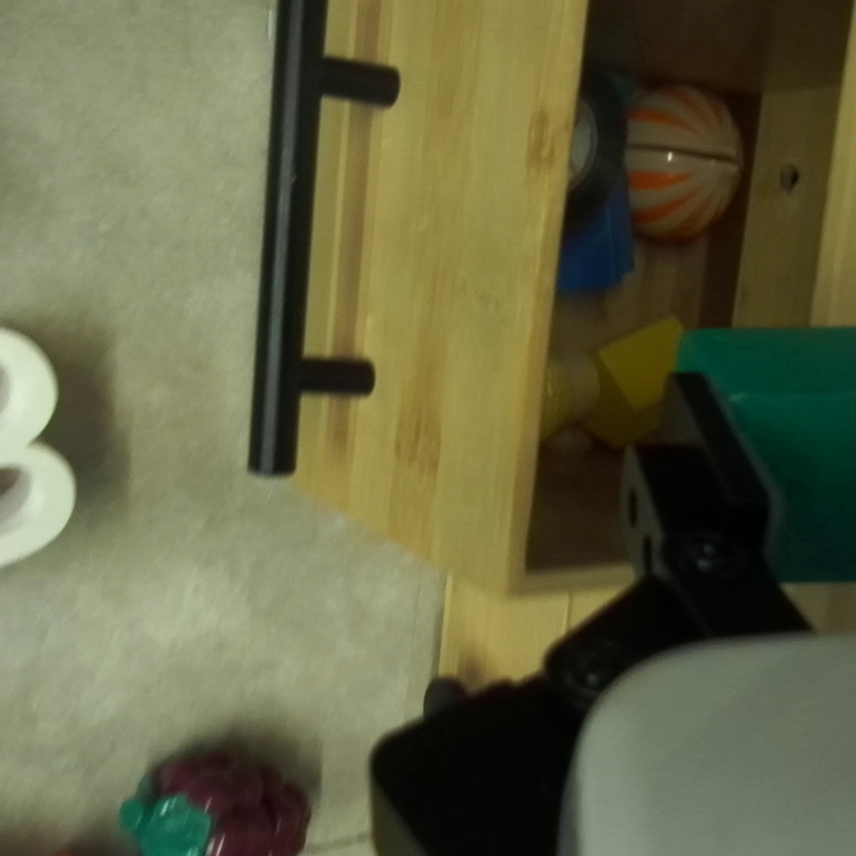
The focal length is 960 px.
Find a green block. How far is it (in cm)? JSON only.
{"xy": [851, 401], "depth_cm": 14.8}
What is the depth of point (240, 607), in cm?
34.4
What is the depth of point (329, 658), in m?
0.367
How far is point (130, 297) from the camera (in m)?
0.308
